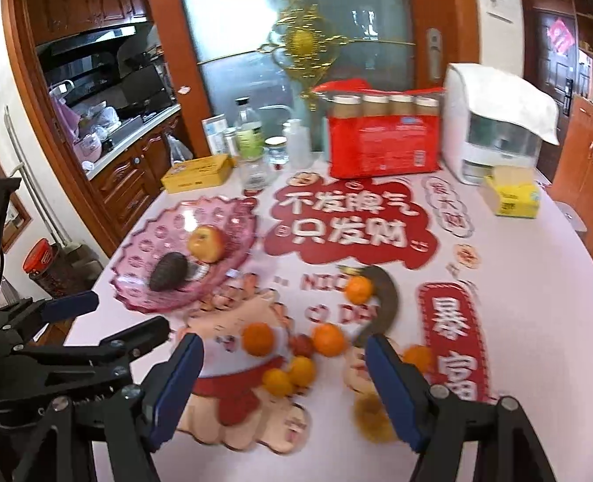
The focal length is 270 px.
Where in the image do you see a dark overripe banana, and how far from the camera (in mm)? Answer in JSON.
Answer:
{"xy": [385, 301], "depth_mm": 339}

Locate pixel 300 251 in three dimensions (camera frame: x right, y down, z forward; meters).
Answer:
(0.007, 0.017, 0.466)

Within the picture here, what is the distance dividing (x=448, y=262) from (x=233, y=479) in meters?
0.450

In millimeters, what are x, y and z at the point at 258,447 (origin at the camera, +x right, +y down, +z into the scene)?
(-42, 235, 238)

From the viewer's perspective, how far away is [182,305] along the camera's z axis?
1.048ft

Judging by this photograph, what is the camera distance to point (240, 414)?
0.271m

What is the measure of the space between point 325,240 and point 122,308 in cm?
40.1

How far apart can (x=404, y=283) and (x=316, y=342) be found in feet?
0.582

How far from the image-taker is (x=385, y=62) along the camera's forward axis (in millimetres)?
582

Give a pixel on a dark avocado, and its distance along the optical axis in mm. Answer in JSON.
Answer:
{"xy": [169, 273], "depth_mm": 400}

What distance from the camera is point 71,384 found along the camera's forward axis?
7.1 cm

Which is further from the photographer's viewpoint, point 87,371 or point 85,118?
point 85,118

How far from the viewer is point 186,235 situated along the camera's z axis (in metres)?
0.508

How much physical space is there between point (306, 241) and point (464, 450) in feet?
1.356

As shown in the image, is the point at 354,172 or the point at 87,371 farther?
the point at 354,172

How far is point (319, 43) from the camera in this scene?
1.861ft

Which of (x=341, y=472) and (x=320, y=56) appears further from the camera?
(x=320, y=56)

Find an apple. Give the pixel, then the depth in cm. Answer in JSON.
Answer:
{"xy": [207, 244], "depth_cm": 43.5}

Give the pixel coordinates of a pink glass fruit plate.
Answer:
[139, 266]

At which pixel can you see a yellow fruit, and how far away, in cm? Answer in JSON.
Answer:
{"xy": [374, 415], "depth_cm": 21.6}

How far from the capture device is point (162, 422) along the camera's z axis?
0.061m

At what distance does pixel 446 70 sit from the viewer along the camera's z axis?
0.539 m
